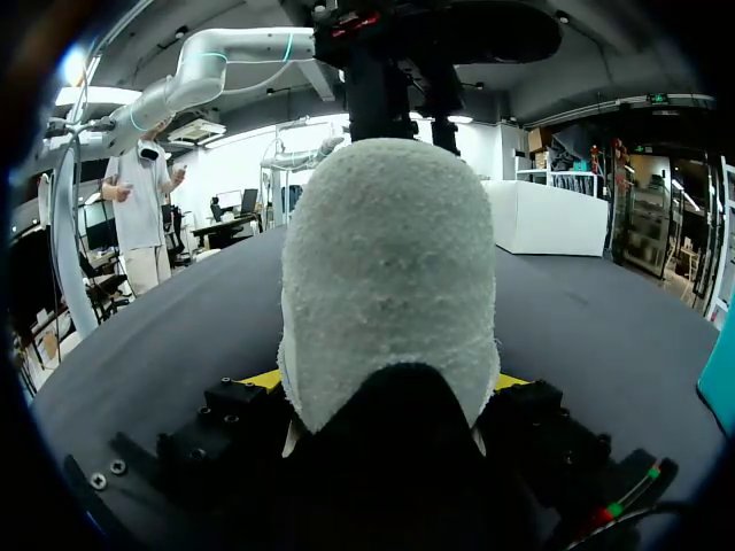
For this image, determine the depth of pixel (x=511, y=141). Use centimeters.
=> about 387.3 centimeters
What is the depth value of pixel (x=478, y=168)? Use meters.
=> about 4.152 meters
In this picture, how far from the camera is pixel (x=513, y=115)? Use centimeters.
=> about 357.4 centimeters
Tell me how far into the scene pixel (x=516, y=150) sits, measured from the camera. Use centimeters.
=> about 383.5 centimeters
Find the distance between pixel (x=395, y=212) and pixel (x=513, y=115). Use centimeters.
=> about 559.9 centimeters
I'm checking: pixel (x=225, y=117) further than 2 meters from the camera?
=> yes
